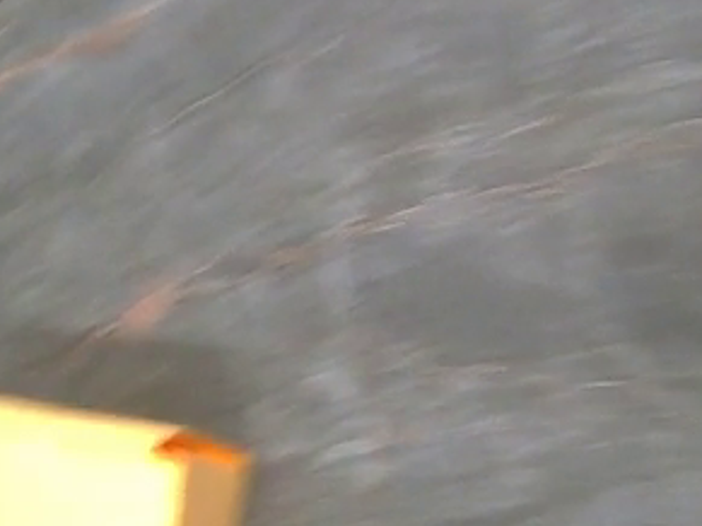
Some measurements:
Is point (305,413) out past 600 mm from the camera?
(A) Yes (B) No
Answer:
(B) No
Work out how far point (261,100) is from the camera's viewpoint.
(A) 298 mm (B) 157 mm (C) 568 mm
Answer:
(A) 298 mm
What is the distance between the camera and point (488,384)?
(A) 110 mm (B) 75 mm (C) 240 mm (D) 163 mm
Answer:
(C) 240 mm
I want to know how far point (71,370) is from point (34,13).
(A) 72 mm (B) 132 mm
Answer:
(B) 132 mm
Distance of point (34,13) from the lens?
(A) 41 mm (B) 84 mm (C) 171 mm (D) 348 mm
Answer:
(D) 348 mm
